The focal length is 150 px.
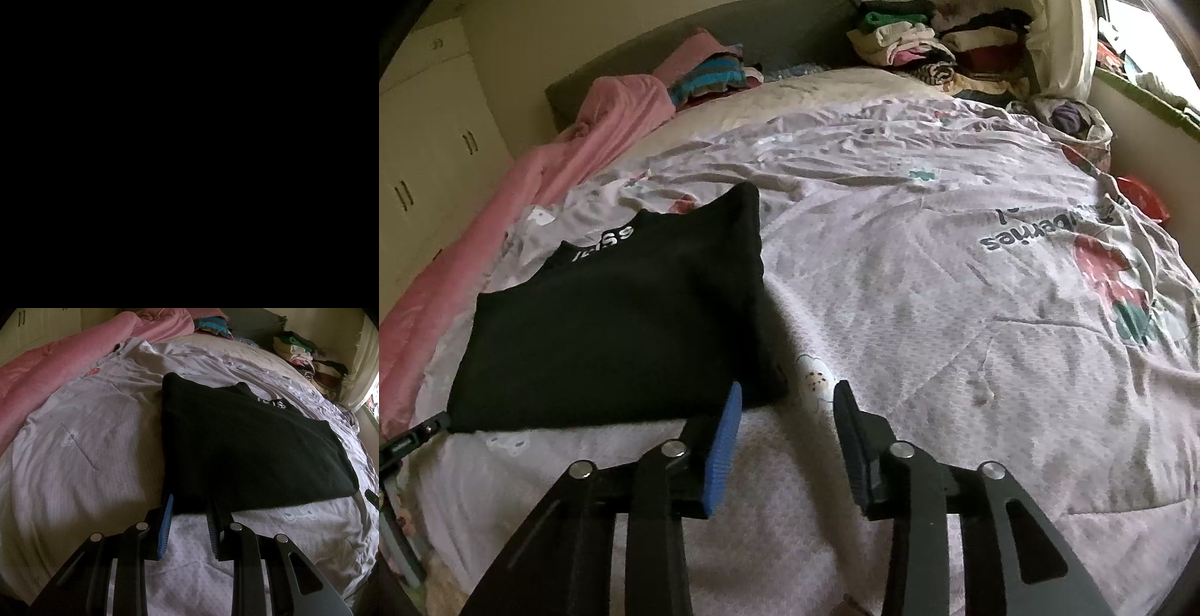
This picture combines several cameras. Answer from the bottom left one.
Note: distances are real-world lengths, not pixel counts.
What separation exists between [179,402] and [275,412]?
0.182 metres

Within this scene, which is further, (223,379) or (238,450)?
(223,379)

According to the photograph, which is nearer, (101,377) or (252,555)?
(252,555)

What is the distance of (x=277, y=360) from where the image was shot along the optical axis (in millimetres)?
987

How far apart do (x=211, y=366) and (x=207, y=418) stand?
0.942 ft

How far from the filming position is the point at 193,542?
12.2 cm

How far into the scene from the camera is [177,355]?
391 mm

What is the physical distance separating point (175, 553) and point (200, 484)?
2.63 inches

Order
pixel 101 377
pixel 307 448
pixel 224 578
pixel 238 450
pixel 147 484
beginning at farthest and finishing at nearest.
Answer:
pixel 101 377 → pixel 307 448 → pixel 238 450 → pixel 147 484 → pixel 224 578

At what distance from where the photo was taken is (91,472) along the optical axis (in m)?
0.149

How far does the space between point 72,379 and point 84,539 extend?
0.406 m

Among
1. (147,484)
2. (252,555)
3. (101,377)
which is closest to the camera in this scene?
(252,555)

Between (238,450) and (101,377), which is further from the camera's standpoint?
(101,377)

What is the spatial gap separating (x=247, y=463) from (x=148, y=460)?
111 millimetres

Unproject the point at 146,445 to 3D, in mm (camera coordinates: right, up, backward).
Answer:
(-53, 19, -180)

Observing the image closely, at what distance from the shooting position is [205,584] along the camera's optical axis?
0.098m

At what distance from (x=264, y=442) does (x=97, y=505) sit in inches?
8.35

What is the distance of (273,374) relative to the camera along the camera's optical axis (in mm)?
496

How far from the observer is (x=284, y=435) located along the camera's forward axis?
0.688 feet

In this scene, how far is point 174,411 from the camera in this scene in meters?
0.186

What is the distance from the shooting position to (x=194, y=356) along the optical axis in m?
0.383

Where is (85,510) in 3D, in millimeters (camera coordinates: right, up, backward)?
(-101, -48, -119)

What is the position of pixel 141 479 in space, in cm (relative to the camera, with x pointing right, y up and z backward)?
(-4.9, -1.8, -15.3)
